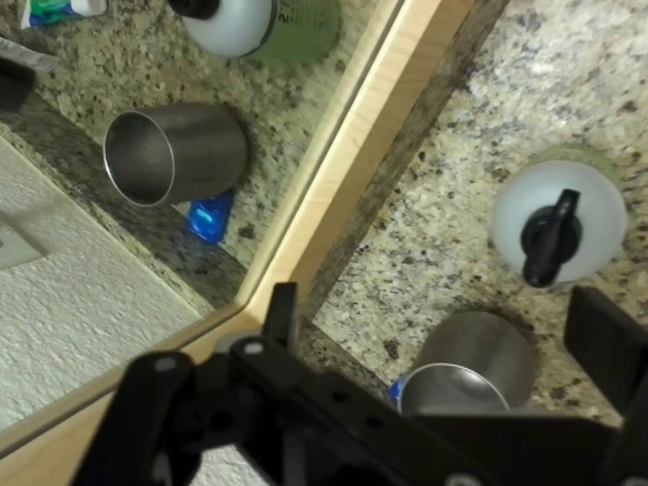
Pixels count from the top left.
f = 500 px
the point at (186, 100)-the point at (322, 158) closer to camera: the point at (322, 158)
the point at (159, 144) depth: 50.3 centimetres
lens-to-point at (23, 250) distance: 49.1 centimetres
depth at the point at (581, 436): 8.8 centimetres
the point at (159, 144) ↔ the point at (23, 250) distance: 16.4 centimetres
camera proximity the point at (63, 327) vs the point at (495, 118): the point at (495, 118)
